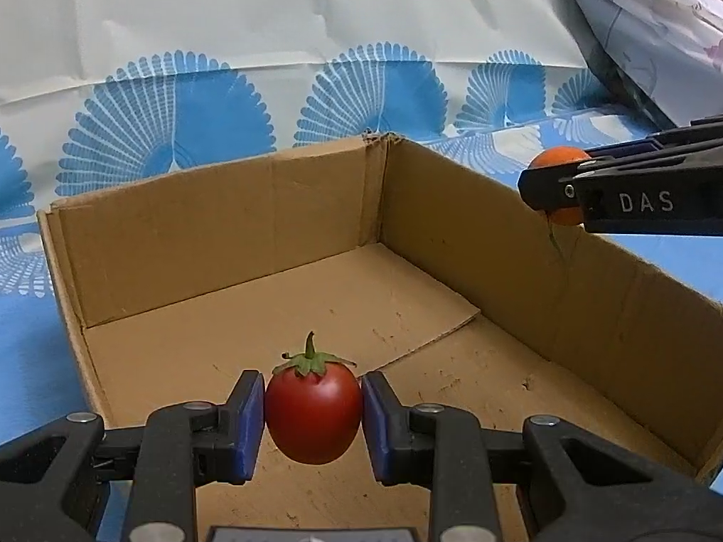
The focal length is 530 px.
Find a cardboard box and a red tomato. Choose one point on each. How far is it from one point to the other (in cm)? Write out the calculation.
Cardboard box: pixel (419, 269), depth ≈ 44.1 cm
Red tomato: pixel (313, 401), depth ≈ 13.8 cm
Offset in the image plane ≈ 9.2 cm
Depth offset = 44.1 - 13.8 = 30.3 cm
Total distance = √(offset in the image plane² + depth offset²) = √(9.2² + 30.3²) = 31.7 cm
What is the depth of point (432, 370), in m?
0.35
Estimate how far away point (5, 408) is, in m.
0.33
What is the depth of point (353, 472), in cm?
27.7
